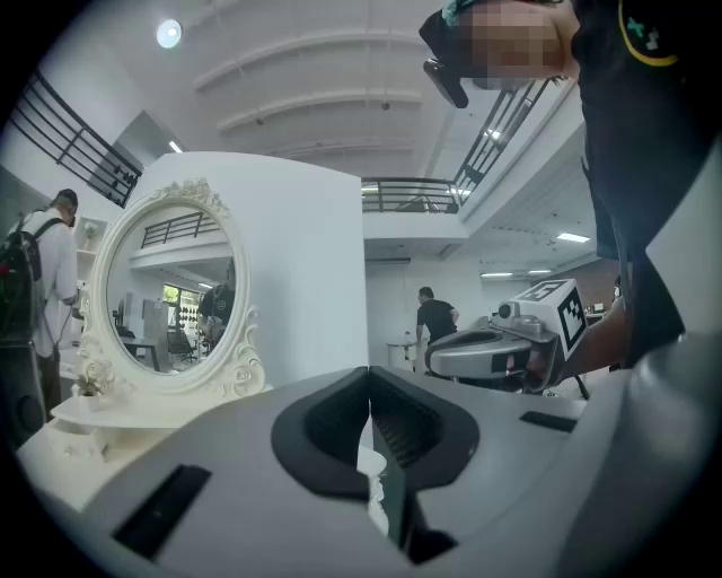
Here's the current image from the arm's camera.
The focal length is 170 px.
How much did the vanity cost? Can't tell from the photo.
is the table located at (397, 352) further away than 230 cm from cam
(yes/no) Yes
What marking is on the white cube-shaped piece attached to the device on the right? It has black-and-white square marker patterns on its faces.
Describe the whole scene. A gripper with dark, textured finger pads is in the foreground of a bright indoor space with a railed upper level. A cream vanity with a mirror stands on the left near a white partition. Several people are around, including one close by on the right beside another gripper-like device.
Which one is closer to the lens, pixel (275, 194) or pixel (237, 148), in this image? Pixel (275, 194) is in front.
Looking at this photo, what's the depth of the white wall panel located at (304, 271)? 87.9 cm, roughly.
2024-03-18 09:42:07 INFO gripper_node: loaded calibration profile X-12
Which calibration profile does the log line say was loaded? Profile X-12
